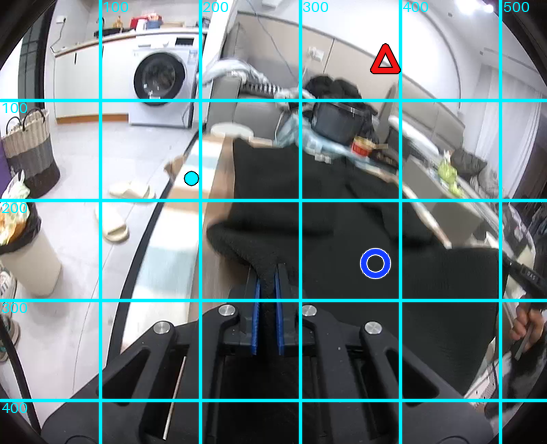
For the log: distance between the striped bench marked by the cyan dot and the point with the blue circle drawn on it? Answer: 37.7 cm
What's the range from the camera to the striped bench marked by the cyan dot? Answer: 40.0 cm
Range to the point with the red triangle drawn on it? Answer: 210.3 cm
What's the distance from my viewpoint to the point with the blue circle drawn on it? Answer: 32.9 cm
